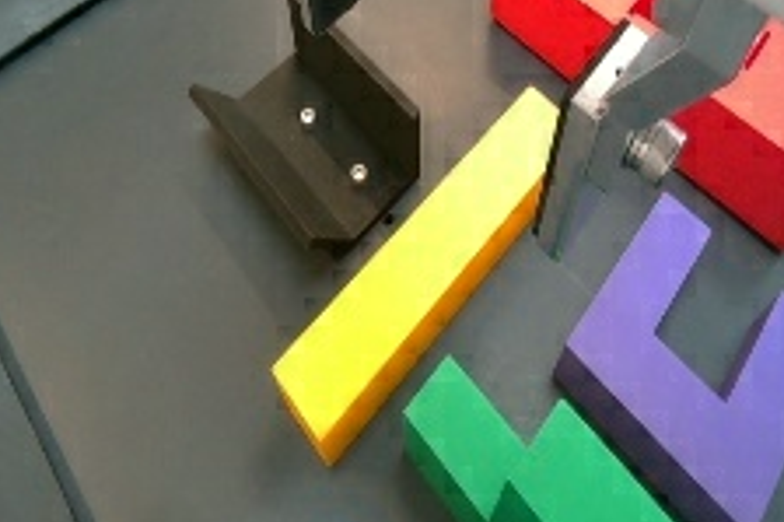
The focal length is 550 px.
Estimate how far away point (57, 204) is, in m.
0.346
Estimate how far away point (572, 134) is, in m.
0.120
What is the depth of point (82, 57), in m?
0.402
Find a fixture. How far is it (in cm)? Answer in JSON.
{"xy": [313, 145], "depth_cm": 35.6}
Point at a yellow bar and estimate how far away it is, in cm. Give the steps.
Location: (418, 278)
Edge pixels: (390, 243), (463, 302)
Size in pixels = sqrt((463 - 390)**2 + (302 - 243)**2) = 94 px
Physical size ~ 4.9 cm
Depth = focal length * physical size / size in pixels = 550 * 4.9 / 94 = 28.7 cm
